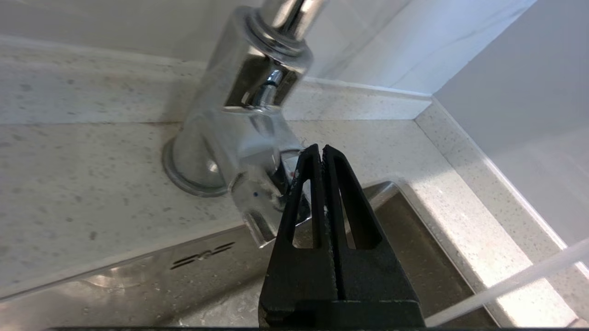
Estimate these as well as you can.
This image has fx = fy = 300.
[request] Roughly how far is point (139,159) from point (174,234) in the actual scene? Reply in plain English.
[reply] Around 5.9 cm, point to point.
[request] What depth would a depth sensor at the camera report for point (375,123)? Reply in plain English.
[reply] Its depth is about 43.7 cm.
[request] Taking point (111,152) as the closer one, how much farther is point (373,70)? Reply in plain English.
[reply] by 13.4 cm
[request] How much distance separates the camera from point (120,182)? Reply in plain English.
[reply] 19.4 cm from the camera.
[request] Estimate how far point (30,71) lies from point (120,182) in the physical scene. Reply in plain English.
[reply] 7.6 cm
